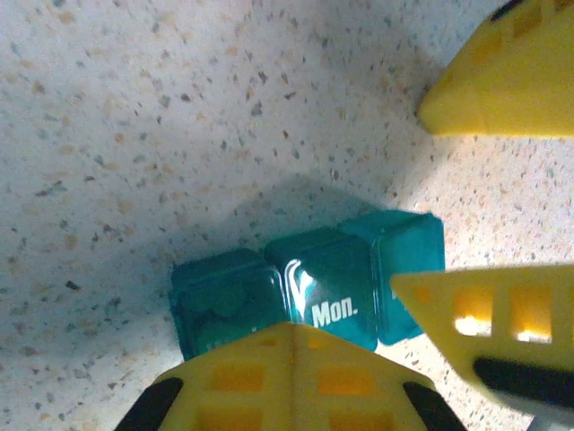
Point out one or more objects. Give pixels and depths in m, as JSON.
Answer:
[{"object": "pill box", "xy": [309, 292], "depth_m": 0.097}, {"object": "counter", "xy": [161, 108], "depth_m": 0.096}]

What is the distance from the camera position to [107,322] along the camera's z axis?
0.324ft

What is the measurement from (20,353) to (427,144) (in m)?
0.15

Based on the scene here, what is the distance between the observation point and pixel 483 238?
15.6cm

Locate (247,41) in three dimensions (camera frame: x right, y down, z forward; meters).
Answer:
(-0.012, -0.051, 0.102)

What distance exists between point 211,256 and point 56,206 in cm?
4.3

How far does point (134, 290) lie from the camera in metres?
0.10

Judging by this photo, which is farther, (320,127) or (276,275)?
(320,127)

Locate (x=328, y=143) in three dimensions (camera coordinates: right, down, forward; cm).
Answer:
(1.4, -2.4, 11.7)

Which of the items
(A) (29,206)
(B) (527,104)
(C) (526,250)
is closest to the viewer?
(A) (29,206)

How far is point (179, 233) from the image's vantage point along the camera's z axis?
10.3 centimetres

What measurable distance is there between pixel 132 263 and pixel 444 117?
4.54 inches

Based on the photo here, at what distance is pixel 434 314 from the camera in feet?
0.28

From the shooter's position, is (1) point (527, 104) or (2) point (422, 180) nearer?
(1) point (527, 104)

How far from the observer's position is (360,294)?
104 millimetres

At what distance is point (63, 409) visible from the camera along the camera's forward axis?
9.8 cm

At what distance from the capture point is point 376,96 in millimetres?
122

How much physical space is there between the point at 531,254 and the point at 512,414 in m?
0.09
